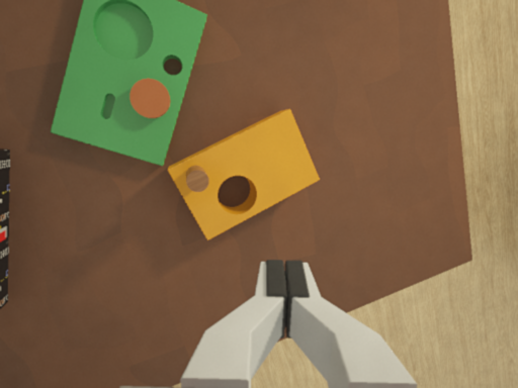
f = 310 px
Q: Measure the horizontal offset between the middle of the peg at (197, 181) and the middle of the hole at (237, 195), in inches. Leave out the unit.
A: 1.6
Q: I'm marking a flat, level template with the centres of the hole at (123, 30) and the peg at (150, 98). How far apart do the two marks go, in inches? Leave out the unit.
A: 2.2
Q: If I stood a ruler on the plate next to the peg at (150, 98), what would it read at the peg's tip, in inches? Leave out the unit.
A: 0.4
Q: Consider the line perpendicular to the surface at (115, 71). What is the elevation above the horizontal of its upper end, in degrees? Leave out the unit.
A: 90
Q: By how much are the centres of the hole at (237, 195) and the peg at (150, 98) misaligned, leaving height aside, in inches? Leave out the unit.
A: 4.3
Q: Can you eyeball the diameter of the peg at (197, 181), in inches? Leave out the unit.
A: 0.7
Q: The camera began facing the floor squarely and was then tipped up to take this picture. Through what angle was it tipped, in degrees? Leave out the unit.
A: 18
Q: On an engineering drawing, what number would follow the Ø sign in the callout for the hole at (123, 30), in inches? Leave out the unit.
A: 1.8
